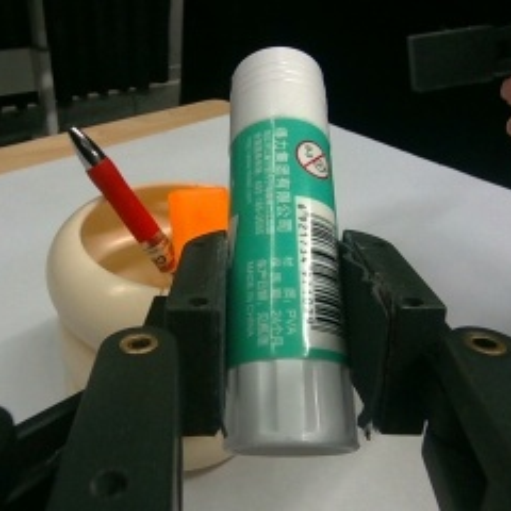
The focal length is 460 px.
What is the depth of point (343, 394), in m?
0.077
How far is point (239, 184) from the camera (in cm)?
9.5
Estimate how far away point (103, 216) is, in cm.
20.1
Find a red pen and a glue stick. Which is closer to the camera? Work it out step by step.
Red pen: at (103, 175), depth ~ 18.8 cm
Glue stick: at (288, 399), depth ~ 7.2 cm
Depths: 7.2 < 18.8
Closer to the camera: glue stick
